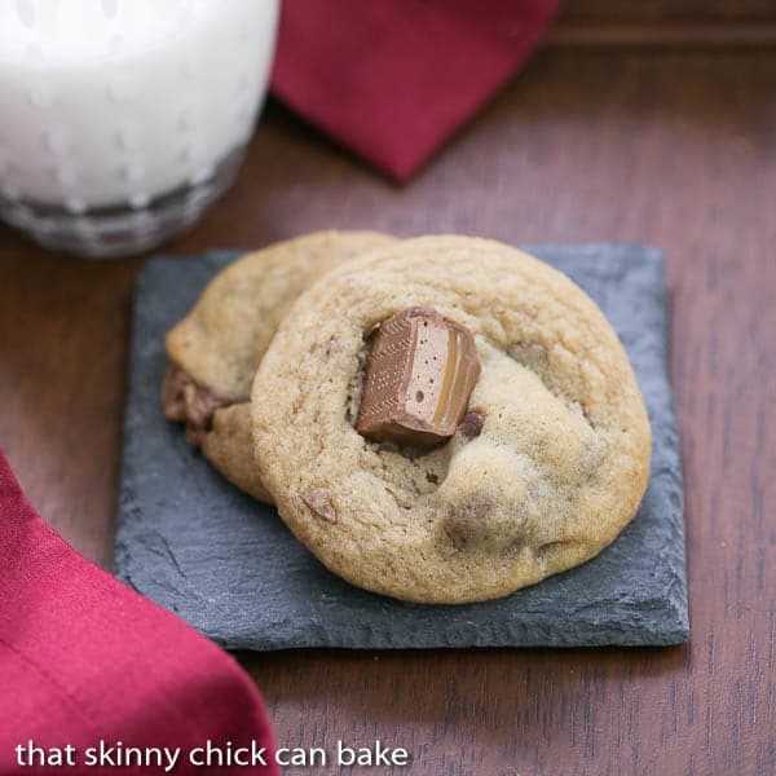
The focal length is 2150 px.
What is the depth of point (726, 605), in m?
0.387
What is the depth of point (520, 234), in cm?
45.0
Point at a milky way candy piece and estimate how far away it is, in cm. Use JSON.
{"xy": [417, 378], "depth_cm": 36.5}
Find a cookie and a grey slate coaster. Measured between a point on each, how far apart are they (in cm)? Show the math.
Cookie: at (503, 441), depth: about 36.8 cm
Grey slate coaster: at (322, 609), depth: about 37.9 cm
Gap in the image plane: about 4.3 cm
Depth gap = 37.9 - 36.8 = 1.1 cm
Distance = sqrt(gap in the image plane^2 + depth gap^2) = sqrt(4.3^2 + 1.1^2) = 4.4 cm
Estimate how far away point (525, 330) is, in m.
0.381
